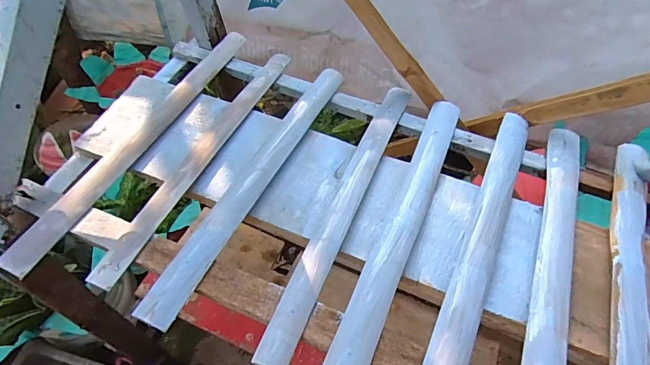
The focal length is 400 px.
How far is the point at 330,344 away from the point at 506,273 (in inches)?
9.17

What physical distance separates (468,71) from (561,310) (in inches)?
31.25

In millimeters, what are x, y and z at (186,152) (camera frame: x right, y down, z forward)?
(-212, -47, 607)

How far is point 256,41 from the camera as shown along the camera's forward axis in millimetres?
1231

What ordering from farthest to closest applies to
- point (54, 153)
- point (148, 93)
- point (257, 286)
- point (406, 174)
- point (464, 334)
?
point (54, 153) → point (148, 93) → point (406, 174) → point (257, 286) → point (464, 334)

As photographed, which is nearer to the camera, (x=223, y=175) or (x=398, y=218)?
(x=398, y=218)

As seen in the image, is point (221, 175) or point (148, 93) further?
point (148, 93)

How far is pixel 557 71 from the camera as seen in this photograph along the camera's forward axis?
0.97 m

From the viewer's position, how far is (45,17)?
48.3 cm

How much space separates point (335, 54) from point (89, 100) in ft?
2.63

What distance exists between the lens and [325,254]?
0.48 m

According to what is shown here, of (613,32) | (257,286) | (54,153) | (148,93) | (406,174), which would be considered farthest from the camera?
(54,153)

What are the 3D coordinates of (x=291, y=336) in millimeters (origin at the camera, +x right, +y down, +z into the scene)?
(-36, 164, 422)

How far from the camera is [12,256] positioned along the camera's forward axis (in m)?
0.49

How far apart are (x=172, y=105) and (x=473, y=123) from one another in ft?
1.62

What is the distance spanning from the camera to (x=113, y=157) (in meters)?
0.57

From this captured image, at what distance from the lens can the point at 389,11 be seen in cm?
104.5

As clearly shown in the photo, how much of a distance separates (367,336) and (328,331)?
4.2 cm

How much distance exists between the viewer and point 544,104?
0.59m

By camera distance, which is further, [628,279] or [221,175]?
[221,175]

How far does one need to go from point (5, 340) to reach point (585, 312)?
97.2 centimetres

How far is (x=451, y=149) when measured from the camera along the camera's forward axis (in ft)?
2.02

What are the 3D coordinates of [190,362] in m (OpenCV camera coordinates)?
(-0.387, 0.520, 1.142)
